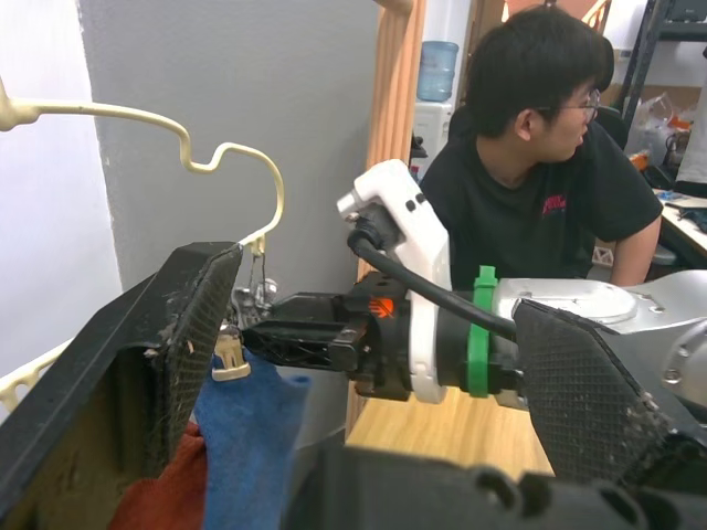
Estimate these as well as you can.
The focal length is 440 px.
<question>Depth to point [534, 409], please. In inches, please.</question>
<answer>3.8</answer>
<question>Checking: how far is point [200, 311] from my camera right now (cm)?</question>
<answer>7.4</answer>
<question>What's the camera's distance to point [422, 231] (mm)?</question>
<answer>191</answer>
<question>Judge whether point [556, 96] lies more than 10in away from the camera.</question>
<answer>Yes</answer>
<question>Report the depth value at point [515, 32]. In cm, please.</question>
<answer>71.7</answer>
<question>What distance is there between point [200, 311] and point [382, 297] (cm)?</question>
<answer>13.6</answer>
